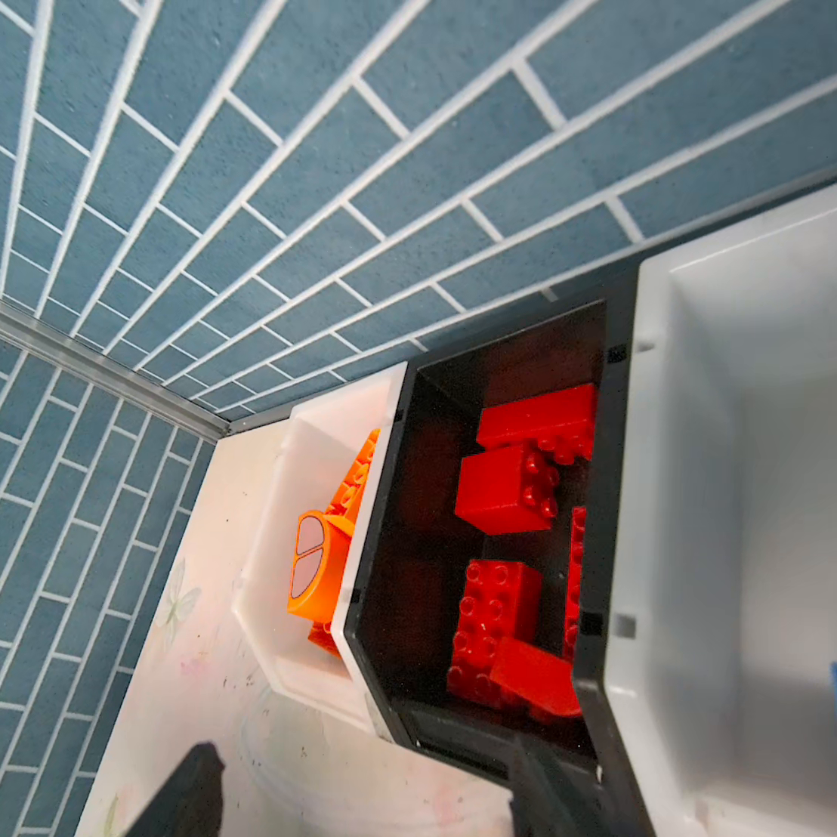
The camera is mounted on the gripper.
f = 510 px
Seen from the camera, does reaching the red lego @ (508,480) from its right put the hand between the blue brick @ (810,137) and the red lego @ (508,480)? Yes
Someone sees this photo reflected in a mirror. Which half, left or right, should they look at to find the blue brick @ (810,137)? Left
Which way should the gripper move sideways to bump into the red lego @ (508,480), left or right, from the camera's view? Right
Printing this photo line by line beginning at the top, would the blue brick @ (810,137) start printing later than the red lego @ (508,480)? No
